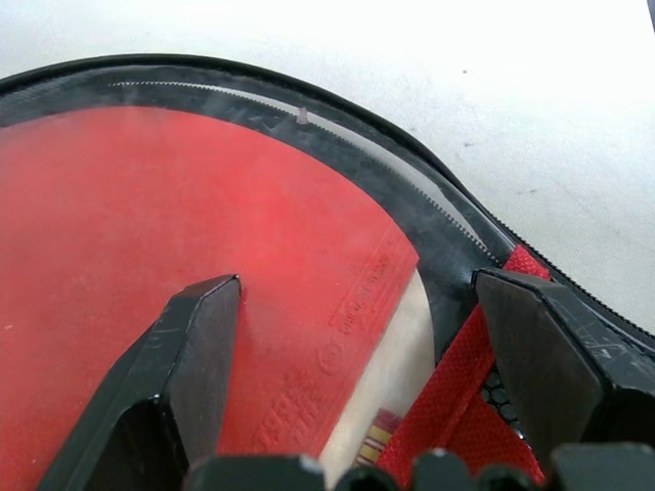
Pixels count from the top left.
Q: Could you work out the distance between the point at column 134, row 227 and the table tennis paddle @ column 154, row 235?
A: 6 mm
Q: The table tennis paddle @ column 154, row 235 — depth?
A: 114 mm from the camera.
Q: i need the depth for the point at column 163, row 183
A: The point at column 163, row 183 sits about 122 mm away.
